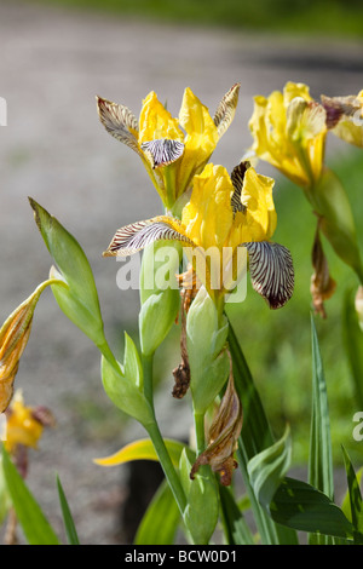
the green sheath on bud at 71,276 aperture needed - 14 millimetres
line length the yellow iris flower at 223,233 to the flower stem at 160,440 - 74 millimetres
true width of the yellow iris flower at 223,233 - 54 millimetres
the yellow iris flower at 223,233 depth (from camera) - 393 millimetres
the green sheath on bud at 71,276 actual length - 54 millimetres
